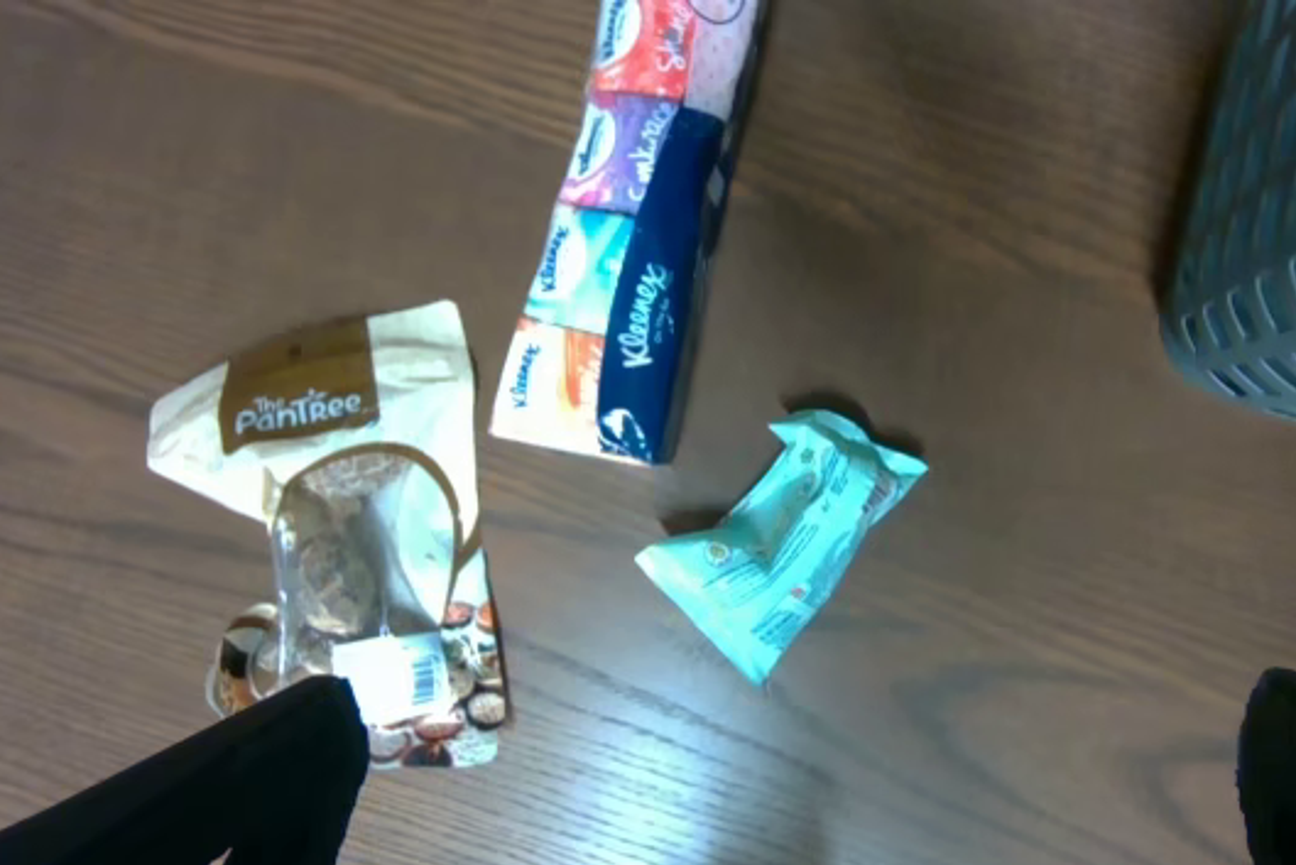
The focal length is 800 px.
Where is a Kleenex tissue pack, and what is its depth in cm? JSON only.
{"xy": [589, 400], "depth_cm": 34.1}
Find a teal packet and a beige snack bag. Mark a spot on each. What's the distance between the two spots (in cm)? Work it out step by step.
Teal packet: at (745, 574), depth ≈ 34.9 cm
Beige snack bag: at (322, 432), depth ≈ 36.2 cm
Offset across the image ≈ 20.3 cm
Depth offset = 36.2 - 34.9 = 1.3 cm
Distance = √(offset across the image² + depth offset²) = √(20.3² + 1.3²) = 20.3 cm
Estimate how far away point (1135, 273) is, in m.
0.392
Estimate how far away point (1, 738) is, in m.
0.402
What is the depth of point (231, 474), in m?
0.350
